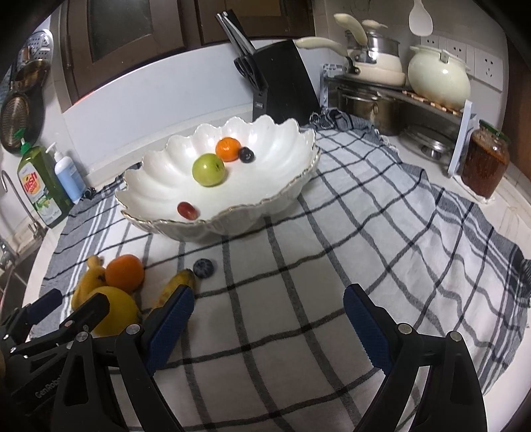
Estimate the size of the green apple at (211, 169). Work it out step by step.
Real size ≈ 5.0 cm
Opposite edges: (192, 177), (224, 164)
Apparent size = √((224 - 192)² + (177 - 164)²) = 35 px
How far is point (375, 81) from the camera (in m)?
0.334
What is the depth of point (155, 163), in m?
0.305
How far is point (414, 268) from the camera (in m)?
0.173
